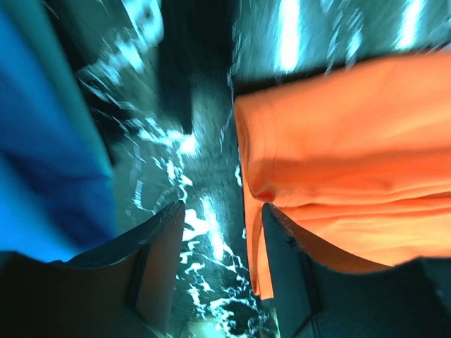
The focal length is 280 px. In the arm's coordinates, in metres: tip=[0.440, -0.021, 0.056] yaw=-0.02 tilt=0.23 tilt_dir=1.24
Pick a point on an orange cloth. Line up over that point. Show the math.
Orange cloth: at (347, 148)
Spot straight below the gripper: (219, 162)
Error right in the image ~ 0.079 m
Error up in the image ~ 0.016 m
Image right, in the arm's axes = (cos(yaw), sin(yaw)) = (cos(-0.02), sin(-0.02)) = (1.000, -0.020)
Image up, in the arm's axes = (-sin(yaw), cos(yaw)) = (0.020, 1.000)
Move = error right * image right + error up * image up = 0.079 * (1.000, -0.020) + 0.016 * (0.020, 1.000) = (0.079, 0.014) m
Goal = tip + move = (0.440, -0.021) + (0.079, 0.014) = (0.519, -0.007) m
Distance to move = sqrt(0.079**2 + 0.014**2) = 0.080 m
Already lined up (within 0.02 m)? 0.080 >= 0.02, so no
